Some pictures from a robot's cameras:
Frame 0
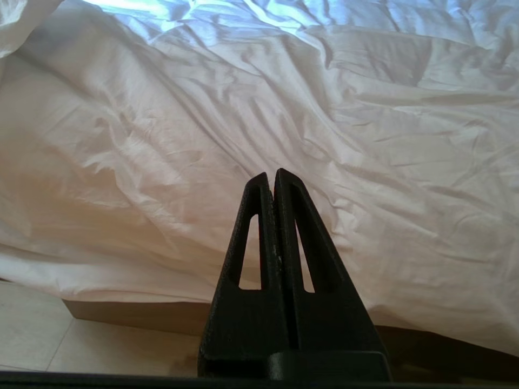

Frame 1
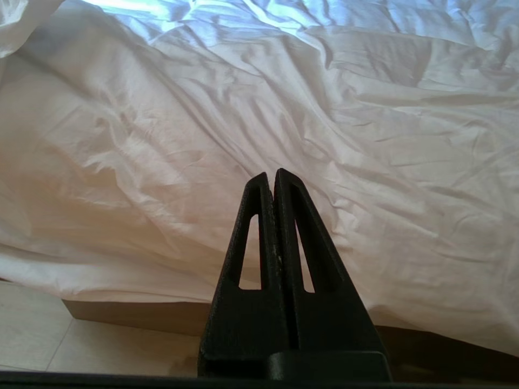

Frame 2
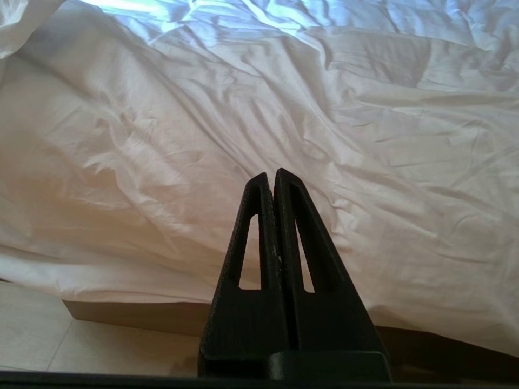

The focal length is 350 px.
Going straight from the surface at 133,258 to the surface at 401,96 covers forty-four centimetres.
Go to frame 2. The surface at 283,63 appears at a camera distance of fifty-two centimetres.
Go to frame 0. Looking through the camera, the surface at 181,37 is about sixty centimetres away.
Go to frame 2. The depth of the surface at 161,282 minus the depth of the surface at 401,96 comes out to eight centimetres.
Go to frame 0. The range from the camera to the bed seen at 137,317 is seventy-six centimetres.
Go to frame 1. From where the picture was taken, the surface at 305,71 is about fifty-one centimetres away.
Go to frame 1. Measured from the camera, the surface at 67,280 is fifty-six centimetres away.
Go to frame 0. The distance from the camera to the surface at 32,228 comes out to forty-five centimetres.
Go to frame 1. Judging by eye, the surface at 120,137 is forty-one centimetres from the camera.
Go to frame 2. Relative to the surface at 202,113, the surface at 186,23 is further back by twenty-five centimetres.
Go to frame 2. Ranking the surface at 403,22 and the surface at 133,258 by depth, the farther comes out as the surface at 403,22.
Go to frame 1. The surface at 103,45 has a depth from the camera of forty-six centimetres.
